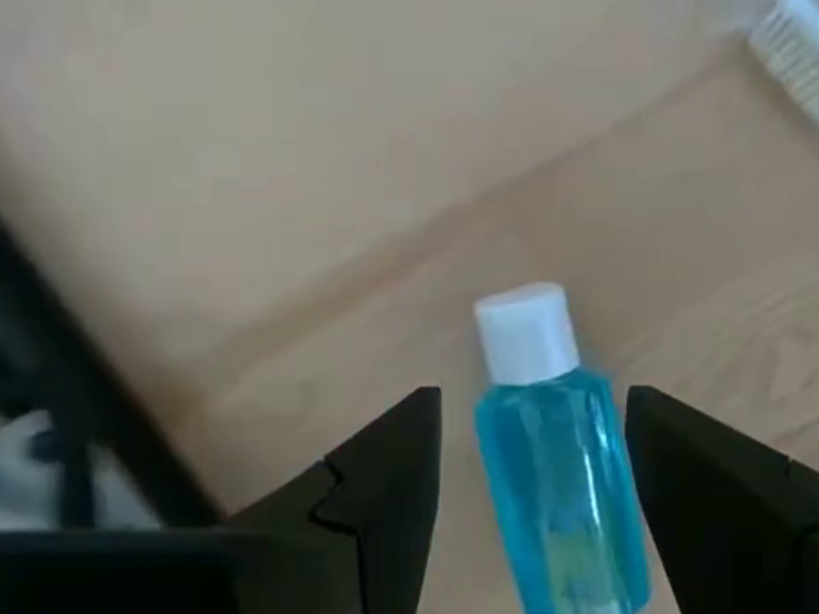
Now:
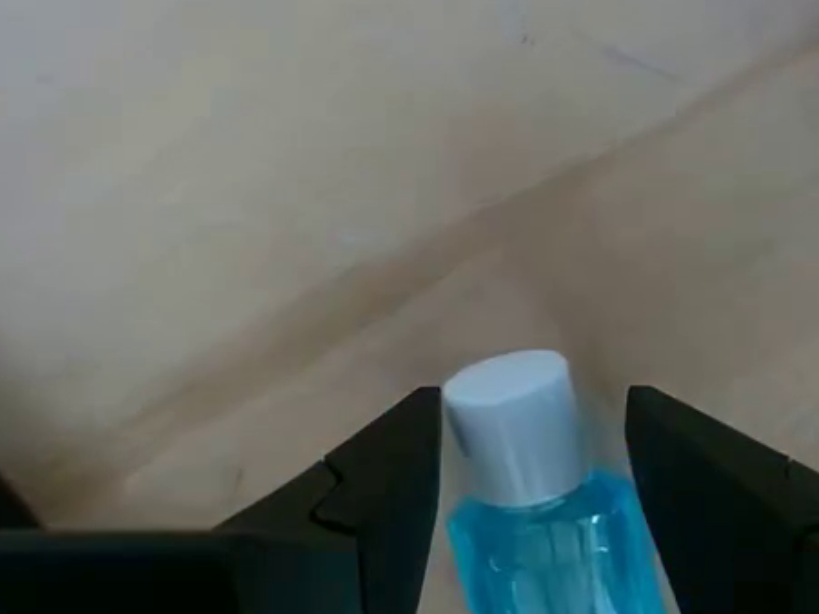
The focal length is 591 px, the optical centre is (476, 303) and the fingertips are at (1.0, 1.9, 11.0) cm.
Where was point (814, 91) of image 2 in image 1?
[720, 106]
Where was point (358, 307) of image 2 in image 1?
[396, 263]
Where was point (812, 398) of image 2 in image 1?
[729, 327]
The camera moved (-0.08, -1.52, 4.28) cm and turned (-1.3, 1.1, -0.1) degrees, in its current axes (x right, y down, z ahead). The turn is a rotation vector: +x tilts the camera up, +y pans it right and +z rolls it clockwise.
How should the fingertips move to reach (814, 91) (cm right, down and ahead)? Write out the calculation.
Match in image 1: (720, 106)
Lens distortion: small
Corrected for the turn = (720, 106) rotated by (1.3, -1.1, 0.1) degrees = (709, 93)
Parallax in x = 709 - 814 = -105 px
Pixels from centre = 709 - 476 = 233 px
Depth = (focal length * move right - pixels from centre * move ahead) / parallax = (591 * (-0.08) - 233 * 4.28) / (-105) = (-47.28 - 997.24) / (-105) = -1044.52 / (-105) = 9.9 cm
Right of the camera = (x - centre x) * depth / focal length = (814 - 476) * 9.9 / 591 = 5.7 cm
Down from the camera = (y - centre y) * depth / focal length = (91 - 303) * 9.9 / 591 = -3.6 cm
From the fingertips = (right, down, depth) - fingertips = (5.7, -3.6, 9.9) - (1.0, 1.9, 11.0) = (4.7, -5.5, -1.1) cm
Between the fingers? no
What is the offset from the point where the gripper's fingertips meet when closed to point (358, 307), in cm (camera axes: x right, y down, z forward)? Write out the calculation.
Match in image 1: (396, 263)
Lens distortion: small
Corrected for the turn = (396, 263) rotated by (1.3, -1.1, 0.1) degrees = (384, 249)
Parallax in y = 249 - 307 = -58 px
Pixels from centre = 249 - 303 = -54 px
Depth = (focal length * move down - pixels from centre * move ahead) / parallax = (591 * (-1.52) - (-54) * 4.28) / (-58) = (-898.32 - (-231.12)) / (-58) = -667.2 / (-58) = 11.5 cm
Right of the camera = (x - centre x) * depth / focal length = (358 - 476) * 11.5 / 591 = -2.3 cm
Down from the camera = (y - centre y) * depth / focal length = (307 - 303) * 11.5 / 591 = 0.1 cm
From the fingertips = (right, down, depth) - fingertips = (-2.3, 0.1, 11.5) - (1.0, 1.9, 11.0) = (-3.3, -1.8, 0.5) cm
Between the fingers? maybe
